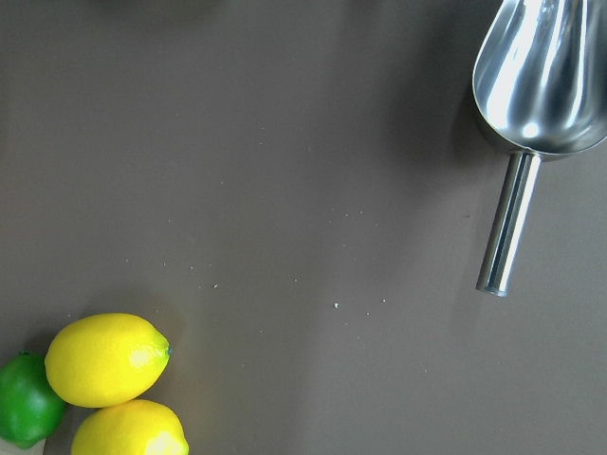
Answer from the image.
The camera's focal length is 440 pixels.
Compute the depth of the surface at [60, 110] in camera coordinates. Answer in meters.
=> Estimated at 0.368 metres.
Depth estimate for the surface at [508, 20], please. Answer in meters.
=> Close to 0.302 metres.
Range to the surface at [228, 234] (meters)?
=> 0.354 metres or so.
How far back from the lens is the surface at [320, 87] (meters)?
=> The depth is 0.344 metres.
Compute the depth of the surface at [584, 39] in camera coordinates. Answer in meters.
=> Close to 0.297 metres.
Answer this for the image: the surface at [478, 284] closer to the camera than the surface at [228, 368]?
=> yes
